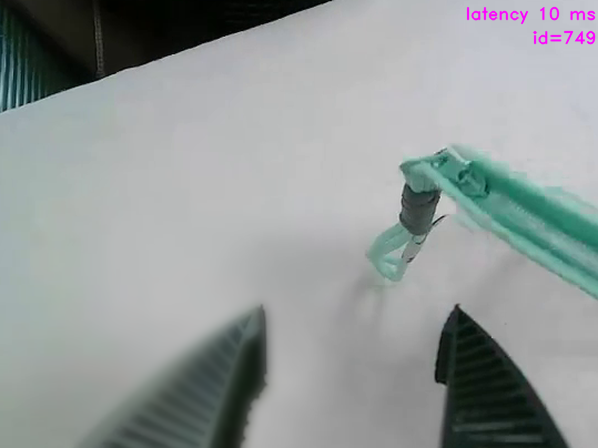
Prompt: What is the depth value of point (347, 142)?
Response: Approx. 427 mm

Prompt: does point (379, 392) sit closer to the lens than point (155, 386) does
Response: No

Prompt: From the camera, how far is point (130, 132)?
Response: Approx. 494 mm

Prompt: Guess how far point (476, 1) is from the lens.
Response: Approx. 469 mm

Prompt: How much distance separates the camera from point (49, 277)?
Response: Approx. 433 mm

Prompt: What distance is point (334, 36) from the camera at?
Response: Approx. 488 mm

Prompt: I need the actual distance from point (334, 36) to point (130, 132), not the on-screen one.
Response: Approx. 219 mm

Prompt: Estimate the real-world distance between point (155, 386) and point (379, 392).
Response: Approx. 255 mm

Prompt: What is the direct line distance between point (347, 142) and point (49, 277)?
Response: Approx. 282 mm

